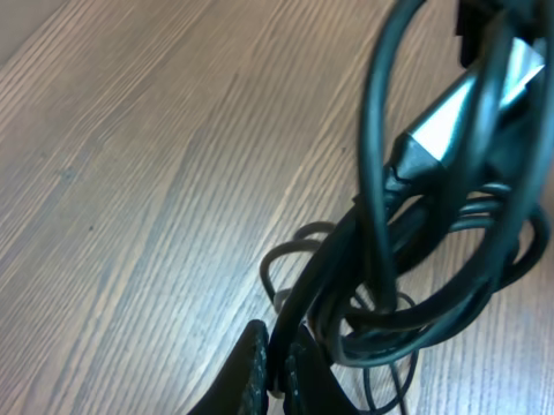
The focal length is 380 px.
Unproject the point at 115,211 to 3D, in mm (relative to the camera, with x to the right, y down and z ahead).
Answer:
(-161, 4, 377)

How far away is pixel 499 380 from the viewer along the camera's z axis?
0.325 m

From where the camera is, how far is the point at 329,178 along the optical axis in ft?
1.314

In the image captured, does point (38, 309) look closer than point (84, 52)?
Yes

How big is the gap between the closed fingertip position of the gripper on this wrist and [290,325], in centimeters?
1.0

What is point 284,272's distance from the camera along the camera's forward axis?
35.8 cm

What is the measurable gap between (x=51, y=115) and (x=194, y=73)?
0.548 ft

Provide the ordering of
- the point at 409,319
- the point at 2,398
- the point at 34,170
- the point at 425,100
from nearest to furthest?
the point at 409,319, the point at 2,398, the point at 34,170, the point at 425,100

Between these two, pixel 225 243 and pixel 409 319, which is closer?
pixel 409 319

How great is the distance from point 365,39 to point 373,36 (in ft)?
0.044

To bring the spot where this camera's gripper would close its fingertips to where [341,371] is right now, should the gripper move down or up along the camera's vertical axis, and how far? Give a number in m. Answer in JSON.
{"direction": "down", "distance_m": 0.110}

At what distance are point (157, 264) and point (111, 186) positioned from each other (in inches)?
3.95

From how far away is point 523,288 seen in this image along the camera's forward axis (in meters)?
0.359

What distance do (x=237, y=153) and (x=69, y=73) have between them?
22.9 centimetres

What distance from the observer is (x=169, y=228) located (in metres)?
0.372

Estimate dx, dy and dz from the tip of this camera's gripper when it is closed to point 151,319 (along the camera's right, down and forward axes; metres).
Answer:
(-0.113, 0.067, 0.242)

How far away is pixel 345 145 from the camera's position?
0.417 m

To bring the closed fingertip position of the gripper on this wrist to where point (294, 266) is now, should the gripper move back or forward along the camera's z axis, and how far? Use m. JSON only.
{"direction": "forward", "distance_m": 0.266}

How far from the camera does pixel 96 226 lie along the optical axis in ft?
1.215

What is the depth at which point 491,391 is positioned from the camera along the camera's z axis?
1.055 ft

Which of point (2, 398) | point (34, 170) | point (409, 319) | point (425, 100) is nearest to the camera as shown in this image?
point (409, 319)

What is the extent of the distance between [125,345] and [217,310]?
0.084 metres

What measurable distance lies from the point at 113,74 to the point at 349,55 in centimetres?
28.8

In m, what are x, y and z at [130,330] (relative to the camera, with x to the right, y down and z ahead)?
(-0.129, 0.109, 0.333)

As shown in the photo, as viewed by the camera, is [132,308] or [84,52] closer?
[132,308]

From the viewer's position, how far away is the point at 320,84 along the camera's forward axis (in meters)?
0.451

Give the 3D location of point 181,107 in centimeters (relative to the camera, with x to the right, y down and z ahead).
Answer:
(-10.9, -11.4, 43.1)
